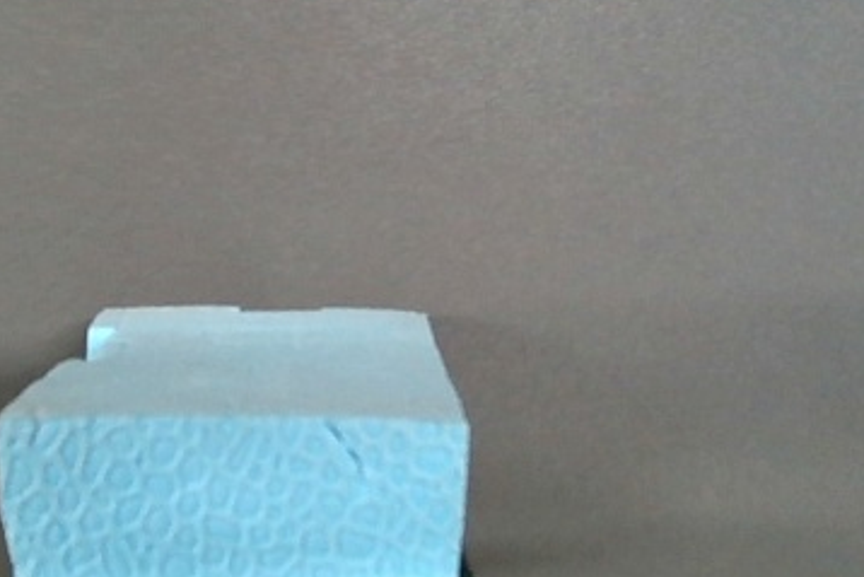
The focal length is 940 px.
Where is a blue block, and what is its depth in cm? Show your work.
Pixel: (232, 488)
Edge pixels: (13, 560), (459, 560)
Apparent size = 459 - 13 = 446 px
Actual size ≈ 5.8 cm
Depth = focal length · actual size / apparent size = 940 · 5.8 / 446 = 12.2 cm
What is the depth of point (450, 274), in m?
0.19
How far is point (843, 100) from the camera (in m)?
0.19
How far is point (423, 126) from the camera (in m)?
0.19
